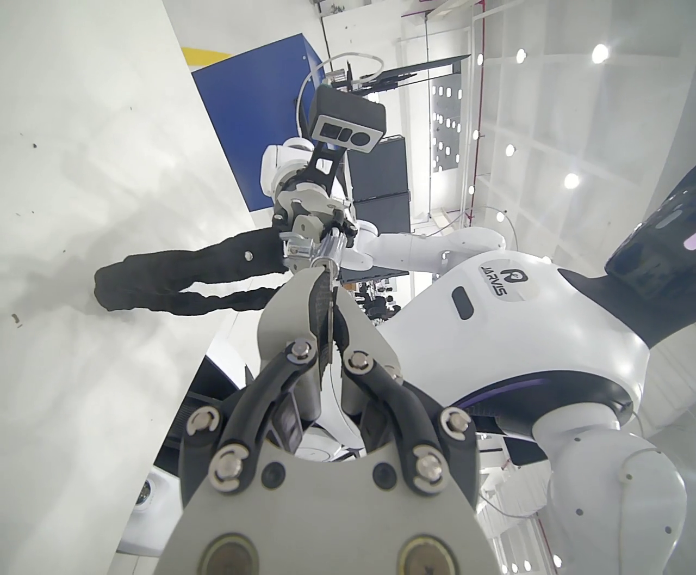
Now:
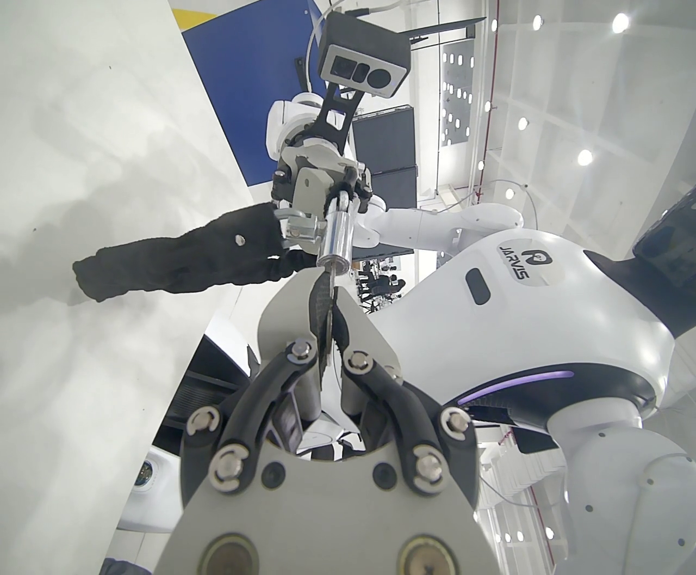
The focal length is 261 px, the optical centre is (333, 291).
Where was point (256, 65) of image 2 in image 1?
[258, 104]
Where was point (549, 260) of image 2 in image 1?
[525, 278]
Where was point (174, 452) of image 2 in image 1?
[173, 472]
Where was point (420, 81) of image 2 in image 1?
[410, 113]
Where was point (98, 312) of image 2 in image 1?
[111, 326]
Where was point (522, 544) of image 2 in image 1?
[530, 573]
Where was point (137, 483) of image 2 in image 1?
[137, 502]
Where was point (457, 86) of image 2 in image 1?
[446, 117]
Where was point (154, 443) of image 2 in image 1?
[155, 463]
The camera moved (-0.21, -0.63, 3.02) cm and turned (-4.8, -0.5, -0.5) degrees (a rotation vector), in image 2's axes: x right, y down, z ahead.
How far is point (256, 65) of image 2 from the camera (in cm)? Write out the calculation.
In image 1: (258, 104)
Lens distortion: too large to triangulate
Depth ≈ 61.5 cm
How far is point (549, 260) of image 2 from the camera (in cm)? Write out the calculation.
In image 1: (525, 278)
Lens distortion: too large to triangulate
Depth ≈ 32.0 cm
